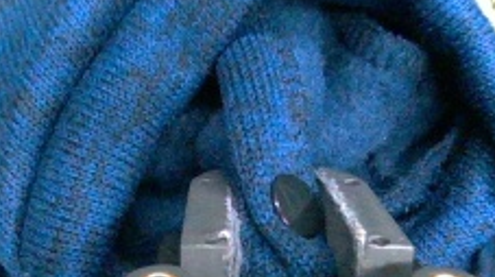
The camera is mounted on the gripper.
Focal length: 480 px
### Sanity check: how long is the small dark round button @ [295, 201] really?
About 0.013 m, I think.

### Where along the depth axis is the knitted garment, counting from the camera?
Somewhere near 0.094 m.

